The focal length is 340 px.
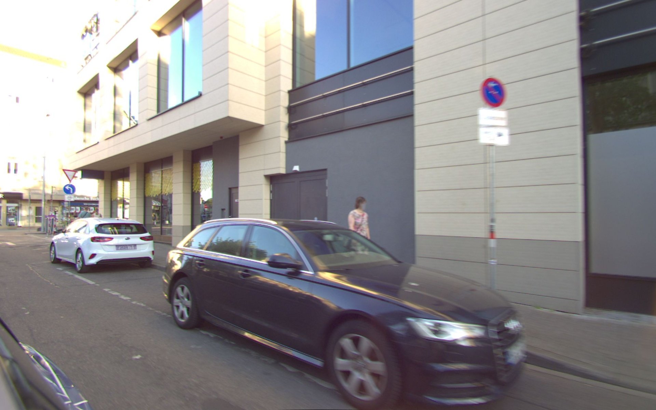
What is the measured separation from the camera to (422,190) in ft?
22.0

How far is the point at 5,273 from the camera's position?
29.1 ft

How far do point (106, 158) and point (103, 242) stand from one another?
863 cm

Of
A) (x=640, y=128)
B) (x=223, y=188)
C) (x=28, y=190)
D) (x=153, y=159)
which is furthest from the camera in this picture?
(x=28, y=190)

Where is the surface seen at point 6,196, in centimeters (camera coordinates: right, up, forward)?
(-3136, 68, 3378)

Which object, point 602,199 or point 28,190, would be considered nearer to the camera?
point 602,199

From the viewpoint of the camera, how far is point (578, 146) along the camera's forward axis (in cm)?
507

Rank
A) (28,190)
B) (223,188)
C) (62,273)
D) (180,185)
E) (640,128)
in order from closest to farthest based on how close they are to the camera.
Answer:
(640,128), (62,273), (223,188), (180,185), (28,190)

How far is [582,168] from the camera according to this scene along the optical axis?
5023 mm

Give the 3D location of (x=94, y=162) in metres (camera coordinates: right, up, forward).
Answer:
(-11.27, 2.01, 16.82)

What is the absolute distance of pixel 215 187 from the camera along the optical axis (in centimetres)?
1209

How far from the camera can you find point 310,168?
9.00 m

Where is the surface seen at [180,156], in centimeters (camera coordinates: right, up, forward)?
(-573, 184, 1373)

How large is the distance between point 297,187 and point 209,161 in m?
5.26

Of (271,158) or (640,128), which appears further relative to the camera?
(271,158)

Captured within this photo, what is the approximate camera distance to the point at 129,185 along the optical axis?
57.0 ft

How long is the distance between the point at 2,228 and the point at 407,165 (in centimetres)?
4311

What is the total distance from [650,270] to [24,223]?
4755cm

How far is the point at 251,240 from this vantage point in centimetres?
495

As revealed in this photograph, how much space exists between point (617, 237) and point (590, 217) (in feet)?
1.59

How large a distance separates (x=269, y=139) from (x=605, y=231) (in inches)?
305

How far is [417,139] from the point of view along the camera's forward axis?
6.78 meters

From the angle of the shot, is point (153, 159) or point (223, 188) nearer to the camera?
point (223, 188)
